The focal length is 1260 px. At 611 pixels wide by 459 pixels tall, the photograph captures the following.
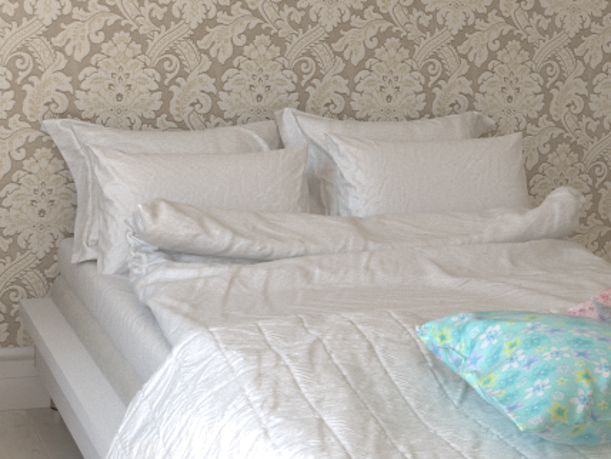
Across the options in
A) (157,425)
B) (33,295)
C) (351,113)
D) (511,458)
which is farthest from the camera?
(351,113)

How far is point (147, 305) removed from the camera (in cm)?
248

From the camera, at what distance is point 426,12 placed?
3369 millimetres

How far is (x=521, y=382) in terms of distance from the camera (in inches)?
70.9

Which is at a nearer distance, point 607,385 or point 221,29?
point 607,385

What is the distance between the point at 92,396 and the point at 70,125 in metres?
0.80

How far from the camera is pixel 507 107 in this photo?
139 inches

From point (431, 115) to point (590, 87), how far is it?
51 cm

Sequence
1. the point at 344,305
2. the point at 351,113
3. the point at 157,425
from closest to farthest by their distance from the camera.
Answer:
the point at 157,425 < the point at 344,305 < the point at 351,113

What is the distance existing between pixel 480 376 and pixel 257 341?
1.23ft

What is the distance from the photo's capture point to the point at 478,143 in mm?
3201

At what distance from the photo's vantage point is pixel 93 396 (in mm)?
2502

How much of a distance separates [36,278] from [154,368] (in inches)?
35.7

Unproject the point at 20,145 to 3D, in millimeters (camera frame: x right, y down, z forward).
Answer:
(-694, -204, 3034)

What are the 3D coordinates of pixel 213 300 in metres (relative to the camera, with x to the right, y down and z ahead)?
(-0.18, 0.14, 2.47)

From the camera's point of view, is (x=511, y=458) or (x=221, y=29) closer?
(x=511, y=458)

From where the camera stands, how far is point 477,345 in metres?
1.92

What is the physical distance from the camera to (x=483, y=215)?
9.93 feet

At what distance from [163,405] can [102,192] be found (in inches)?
36.7

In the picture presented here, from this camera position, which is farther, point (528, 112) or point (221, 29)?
point (528, 112)

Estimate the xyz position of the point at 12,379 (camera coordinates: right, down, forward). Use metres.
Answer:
(-0.73, 0.37, 3.15)

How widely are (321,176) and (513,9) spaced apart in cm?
77

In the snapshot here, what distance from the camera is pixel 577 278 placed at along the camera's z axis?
2770 millimetres
